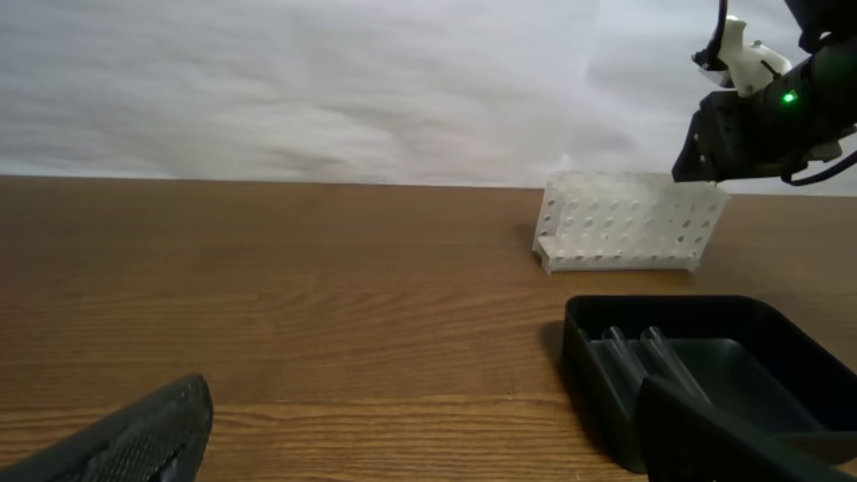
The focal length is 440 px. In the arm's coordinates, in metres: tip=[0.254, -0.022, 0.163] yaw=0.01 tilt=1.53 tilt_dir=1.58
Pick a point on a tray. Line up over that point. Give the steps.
Tray: pixel (790, 334)
Where the gripper would land: below the picture
Error right in the picture ≈ 0.291 m
Error up in the picture ≈ 0.214 m
Picture right, in the arm's axes = (cos(yaw), sin(yaw)) = (cos(0.01), sin(0.01)) = (1.000, 0.010)
Picture up, in the arm's axes = (-sin(yaw), cos(yaw)) = (-0.010, 1.000)
Move = error right × picture right + error up × picture up = 0.291 × (1.000, 0.010) + 0.214 × (-0.010, 1.000) = (0.289, 0.217) m
Goal = tip + move = (0.254, -0.022) + (0.289, 0.217) = (0.543, 0.195) m
Length of the move = √(0.289² + 0.217²) = 0.361 m
Lined up to begin with (within 0.02 m)? 0.361 ≥ 0.02, so no
